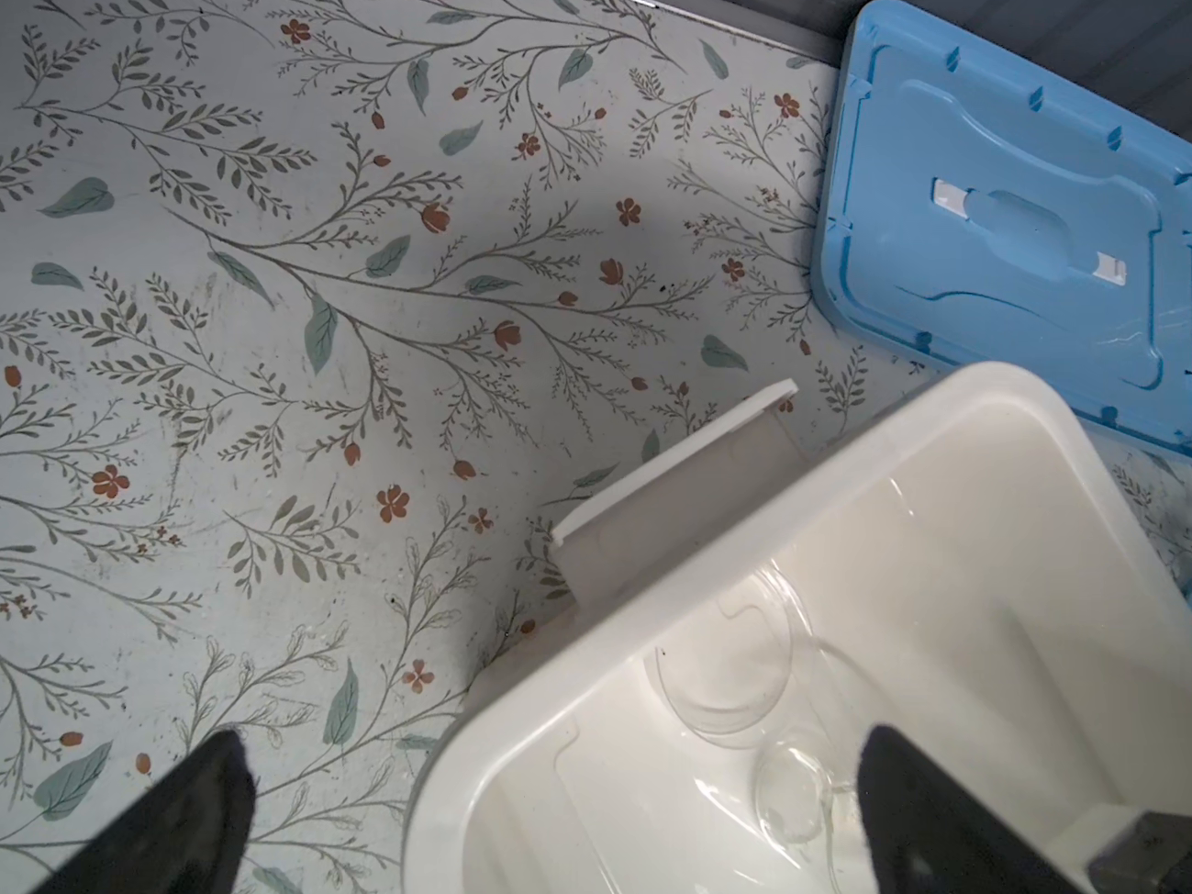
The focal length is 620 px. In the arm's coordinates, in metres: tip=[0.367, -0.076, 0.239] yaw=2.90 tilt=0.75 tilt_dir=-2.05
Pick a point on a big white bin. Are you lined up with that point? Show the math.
Big white bin: at (963, 555)
Where the gripper would land if lowered straight down: (495, 706)
Error right in the image ~ 0.190 m
Error up in the image ~ 0.035 m
Image right, in the arm's axes = (cos(yaw), sin(yaw)) = (cos(2.90), sin(2.90)) = (-0.971, 0.239)
Image up, in the arm's axes = (-sin(yaw), cos(yaw)) = (-0.239, -0.971)
Move = error right * image right + error up * image up = 0.190 * (-0.971, 0.239) + 0.035 * (-0.239, -0.971) = (-0.193, 0.011) m
Target = tip + move = (0.367, -0.076) + (-0.193, 0.011) = (0.174, -0.065) m
Distance to move = sqrt((-0.193)**2 + 0.011**2) = 0.193 m
Lined up (within 0.02 m)? 0.193 >= 0.02, so no
